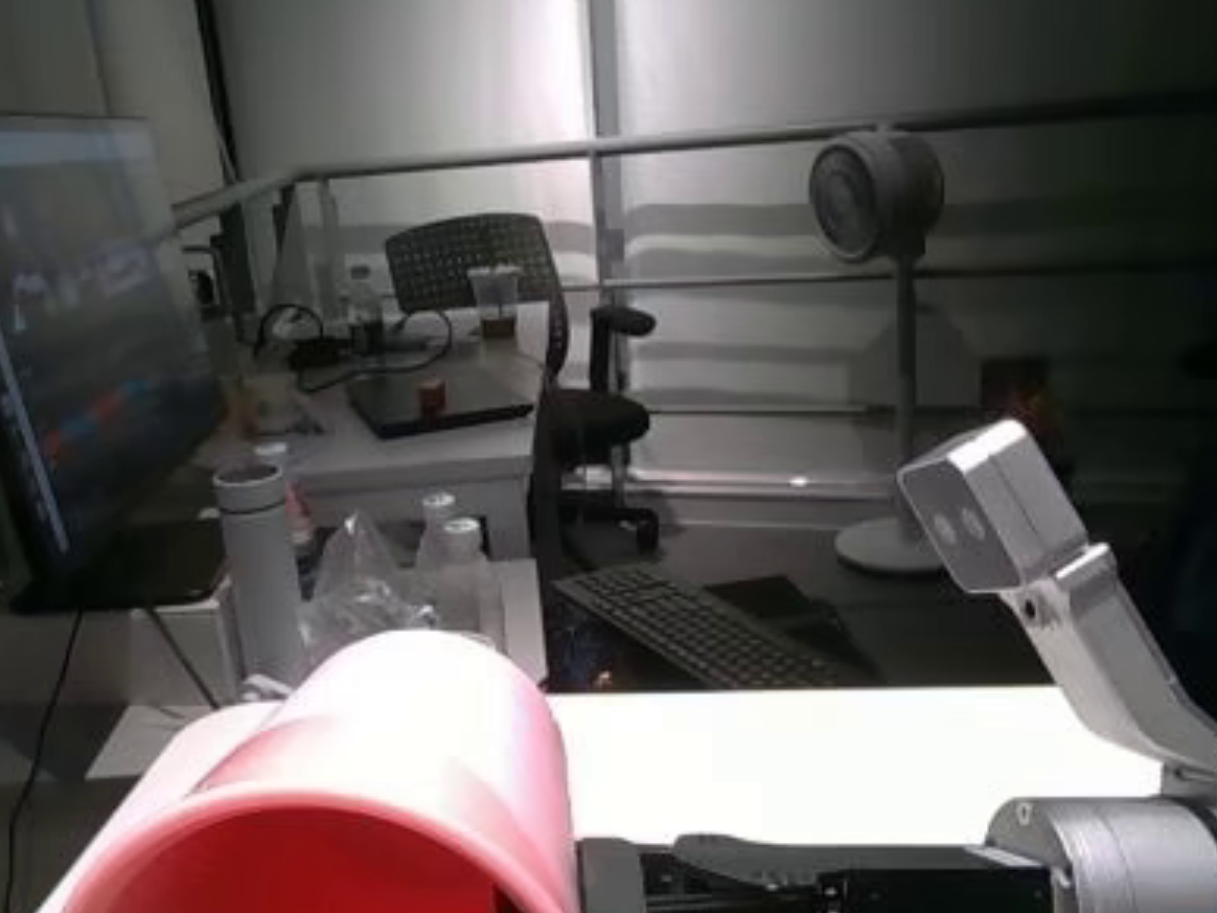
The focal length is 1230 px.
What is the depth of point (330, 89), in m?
3.319
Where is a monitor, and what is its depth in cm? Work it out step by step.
Location: (42, 214)
Edges: (13, 116), (134, 505)
Apparent size = sqrt((134 - 13)^2 + (505 - 116)^2) = 407 px
Physical size: about 36.2 cm
Depth = focal length * physical size / apparent size = 1230 * 36.2 / 407 = 109.4 cm
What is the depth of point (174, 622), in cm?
117.1
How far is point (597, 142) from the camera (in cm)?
318.5
